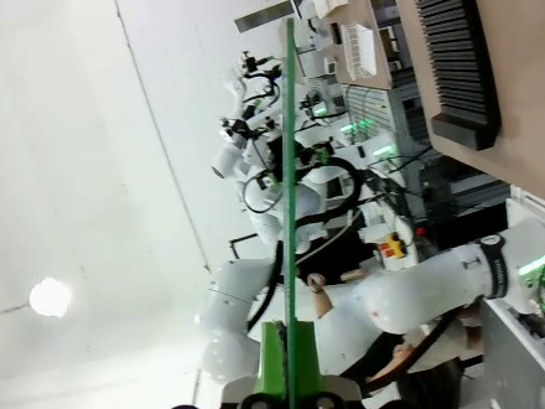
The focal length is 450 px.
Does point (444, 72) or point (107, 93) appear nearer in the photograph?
point (444, 72)

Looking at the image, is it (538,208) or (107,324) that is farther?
(107,324)

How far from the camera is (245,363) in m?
0.85

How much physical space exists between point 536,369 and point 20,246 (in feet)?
18.00

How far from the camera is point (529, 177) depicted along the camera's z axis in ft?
1.80

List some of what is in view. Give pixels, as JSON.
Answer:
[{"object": "PCB", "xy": [289, 165]}]

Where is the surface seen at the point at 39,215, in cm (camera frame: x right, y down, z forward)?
(-280.5, 10.3, 485.3)

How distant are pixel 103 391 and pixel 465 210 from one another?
388.2cm

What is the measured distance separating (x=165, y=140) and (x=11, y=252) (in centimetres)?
239.2

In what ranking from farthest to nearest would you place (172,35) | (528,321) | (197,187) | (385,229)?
(197,187) > (172,35) > (385,229) > (528,321)

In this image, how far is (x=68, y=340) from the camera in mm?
5118

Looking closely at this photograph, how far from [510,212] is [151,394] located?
3871mm

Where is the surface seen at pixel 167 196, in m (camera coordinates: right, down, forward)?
(-1.246, -0.101, 5.207)

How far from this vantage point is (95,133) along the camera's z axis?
4.82 metres

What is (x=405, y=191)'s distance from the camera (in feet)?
6.11

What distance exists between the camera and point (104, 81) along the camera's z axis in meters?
4.69

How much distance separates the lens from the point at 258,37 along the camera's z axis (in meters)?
4.83

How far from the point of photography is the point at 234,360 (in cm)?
84.0
